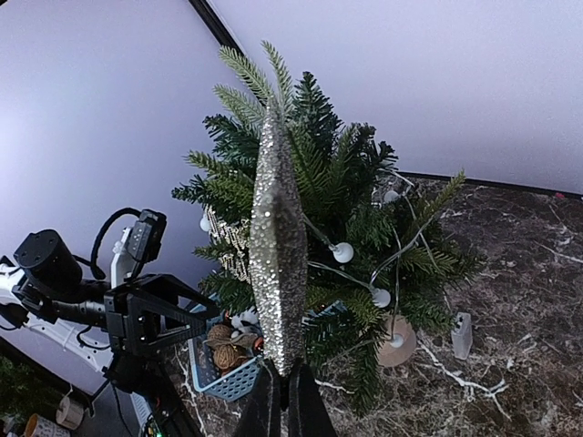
Prompt: How far back from the lens is the surface at 501,411 in centimeters?
Response: 26.9 centimetres

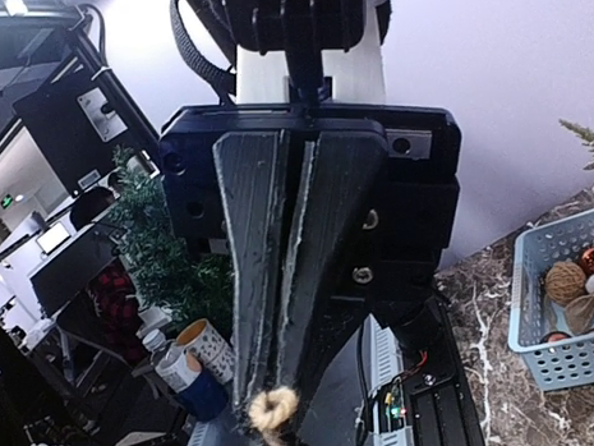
Prompt: How far back from the lens is the surface at 428,151 in centimeters?
Response: 14.1 centimetres

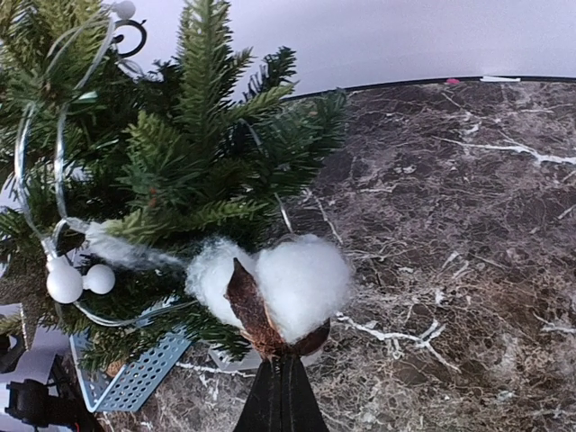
Prompt: How far back from the lens is the surface at 364,103 in centimeters?
Response: 46.1 centimetres

